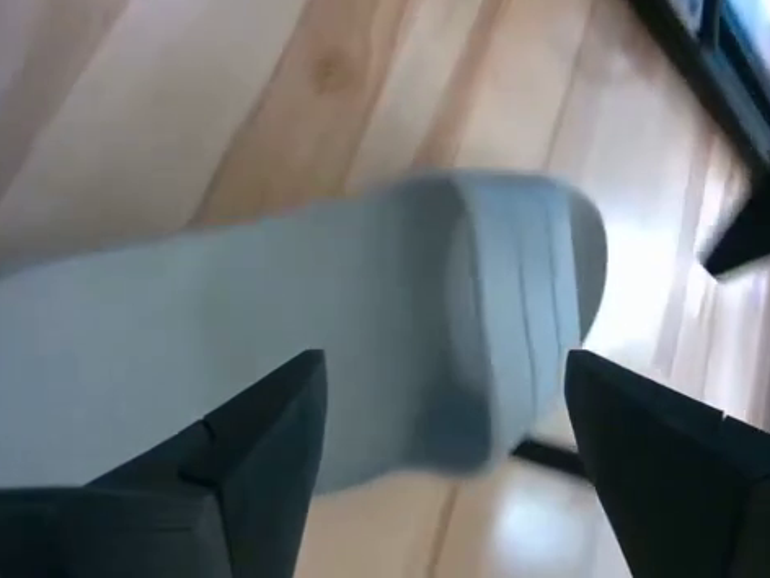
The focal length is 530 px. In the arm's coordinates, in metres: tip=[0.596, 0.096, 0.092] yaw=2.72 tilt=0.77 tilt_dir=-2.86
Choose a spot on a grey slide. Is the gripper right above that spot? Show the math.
Grey slide: at (299, 317)
Where the gripper would land: (288, 361)
Offset right in the picture ~ 0.004 m
Offset up in the picture ~ 0.015 m
Picture right, in the arm's axes = (cos(yaw), sin(yaw)) = (cos(2.72), sin(2.72)) = (-0.912, 0.409)
Picture up, in the arm's axes = (-sin(yaw), cos(yaw)) = (-0.409, -0.912)
Move = offset right * picture right + offset up * picture up = 0.004 * (-0.912, 0.409) + 0.015 * (-0.409, -0.912) = (-0.010, -0.012) m
Target = tip + move = (0.596, 0.096) + (-0.010, -0.012) = (0.586, 0.084) m
Distance to move = sqrt((-0.010)**2 + (-0.012)**2) = 0.016 m
Lined up (within 0.02 m)? 0.016 < 0.02, so yes
